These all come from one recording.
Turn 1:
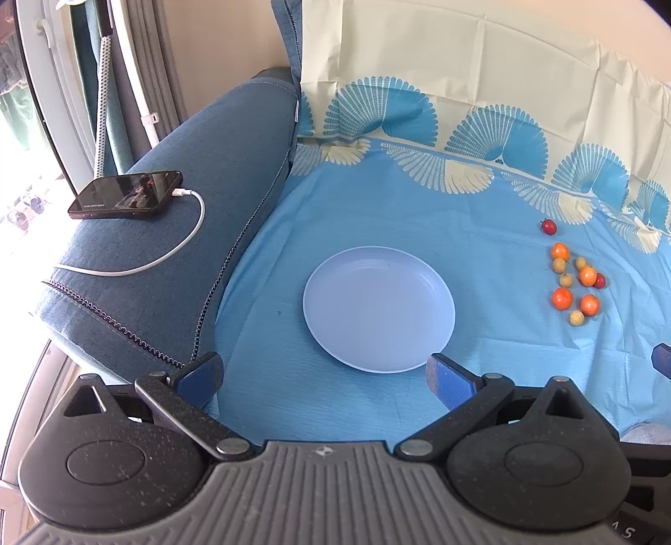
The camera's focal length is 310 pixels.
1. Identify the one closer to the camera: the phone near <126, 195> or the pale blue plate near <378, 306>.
phone
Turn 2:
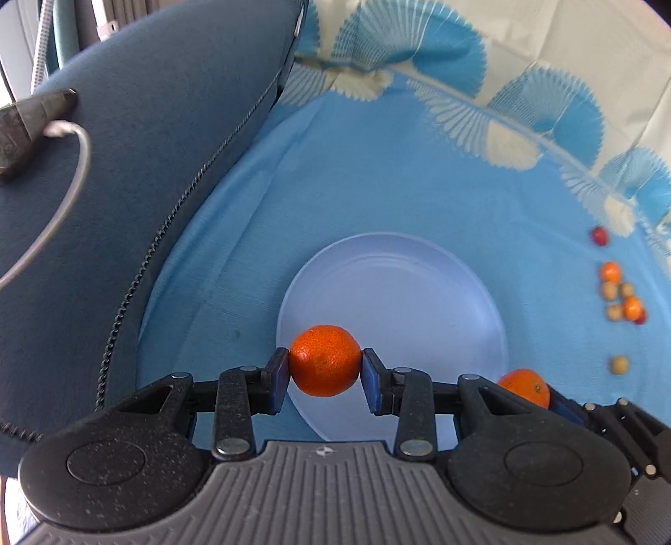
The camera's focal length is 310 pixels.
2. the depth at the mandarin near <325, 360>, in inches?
5.1
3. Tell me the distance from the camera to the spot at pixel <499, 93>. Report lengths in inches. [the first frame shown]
20.4
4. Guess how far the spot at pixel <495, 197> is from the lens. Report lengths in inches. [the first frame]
22.4
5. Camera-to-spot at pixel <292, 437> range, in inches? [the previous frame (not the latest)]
12.2
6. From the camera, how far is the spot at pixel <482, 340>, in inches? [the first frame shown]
14.8
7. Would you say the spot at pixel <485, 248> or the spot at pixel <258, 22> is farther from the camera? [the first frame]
spot at pixel <258, 22>
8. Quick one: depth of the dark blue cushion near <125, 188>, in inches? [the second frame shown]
6.9
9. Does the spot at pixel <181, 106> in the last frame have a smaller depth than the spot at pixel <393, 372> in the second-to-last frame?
yep
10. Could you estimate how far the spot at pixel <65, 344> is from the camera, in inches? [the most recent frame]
5.4
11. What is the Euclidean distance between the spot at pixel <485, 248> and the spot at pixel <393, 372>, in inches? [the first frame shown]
11.6
